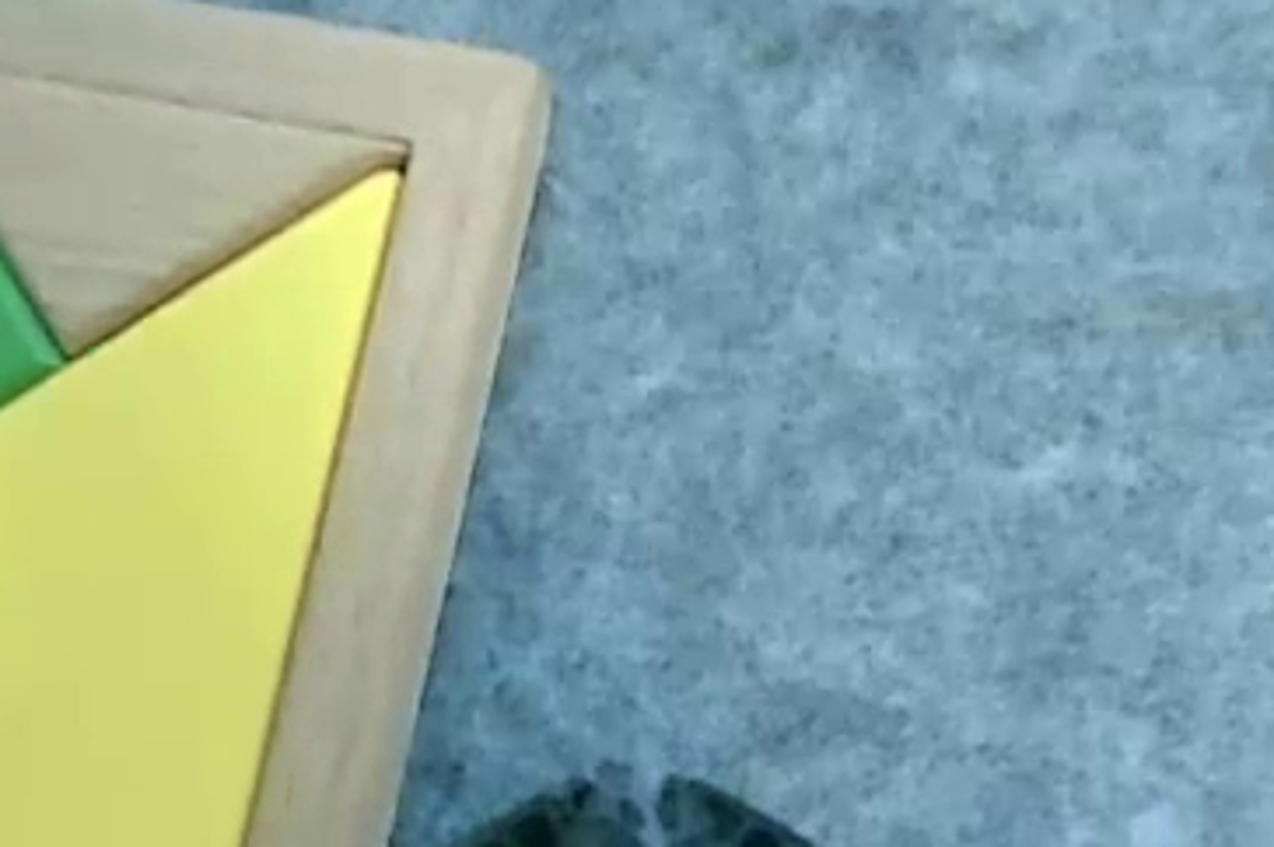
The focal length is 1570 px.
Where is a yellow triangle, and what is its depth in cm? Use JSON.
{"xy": [15, 663], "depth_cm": 13.1}
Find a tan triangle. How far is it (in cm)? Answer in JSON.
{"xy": [117, 197], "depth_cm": 13.9}
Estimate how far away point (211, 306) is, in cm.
13.7
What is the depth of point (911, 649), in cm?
13.9
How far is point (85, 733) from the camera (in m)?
0.130
